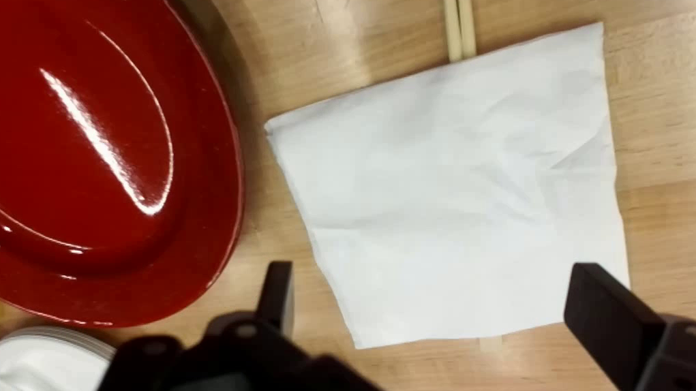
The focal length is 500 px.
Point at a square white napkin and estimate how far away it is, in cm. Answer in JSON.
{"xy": [461, 197], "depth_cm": 26.8}
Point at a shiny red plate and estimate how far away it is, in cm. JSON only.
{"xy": [73, 150], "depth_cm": 31.5}
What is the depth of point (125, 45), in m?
0.270
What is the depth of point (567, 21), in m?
0.221
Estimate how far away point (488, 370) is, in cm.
32.9
